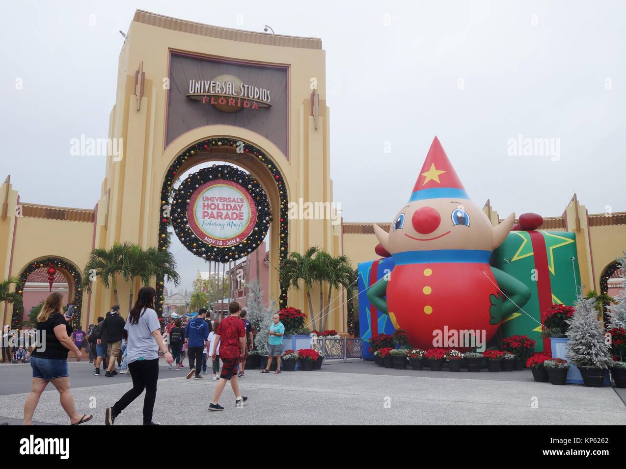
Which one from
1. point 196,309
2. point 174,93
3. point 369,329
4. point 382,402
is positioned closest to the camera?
point 382,402

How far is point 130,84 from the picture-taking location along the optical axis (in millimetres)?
19910

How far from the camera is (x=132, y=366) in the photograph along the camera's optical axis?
5650 mm

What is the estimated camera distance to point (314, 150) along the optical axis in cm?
2195

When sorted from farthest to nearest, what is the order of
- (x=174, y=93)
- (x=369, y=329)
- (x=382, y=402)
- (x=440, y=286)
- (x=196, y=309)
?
(x=196, y=309) → (x=174, y=93) → (x=369, y=329) → (x=440, y=286) → (x=382, y=402)

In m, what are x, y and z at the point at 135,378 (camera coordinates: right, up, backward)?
(-2.04, -1.67, -5.67)

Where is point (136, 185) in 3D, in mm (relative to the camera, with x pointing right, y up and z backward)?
(-6952, 1921, -19377)

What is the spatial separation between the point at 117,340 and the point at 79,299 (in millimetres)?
12080

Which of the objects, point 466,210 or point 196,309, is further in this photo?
point 196,309

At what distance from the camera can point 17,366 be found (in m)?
16.5

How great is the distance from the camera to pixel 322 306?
20546 millimetres

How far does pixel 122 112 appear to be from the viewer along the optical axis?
1972 centimetres

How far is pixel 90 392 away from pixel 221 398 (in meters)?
2.58

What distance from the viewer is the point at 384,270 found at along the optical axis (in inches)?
673

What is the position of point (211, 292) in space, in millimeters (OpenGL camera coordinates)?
(-13882, -7992, -67598)

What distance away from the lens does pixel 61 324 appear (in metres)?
5.56

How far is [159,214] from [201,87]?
564 centimetres

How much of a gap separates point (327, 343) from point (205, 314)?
678 centimetres

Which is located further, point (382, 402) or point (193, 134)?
point (193, 134)

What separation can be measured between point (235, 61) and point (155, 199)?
720 cm

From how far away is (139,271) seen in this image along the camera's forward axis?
18.0m

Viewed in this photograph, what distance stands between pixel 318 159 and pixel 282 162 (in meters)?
1.62

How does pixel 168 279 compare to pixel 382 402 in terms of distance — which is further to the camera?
pixel 168 279
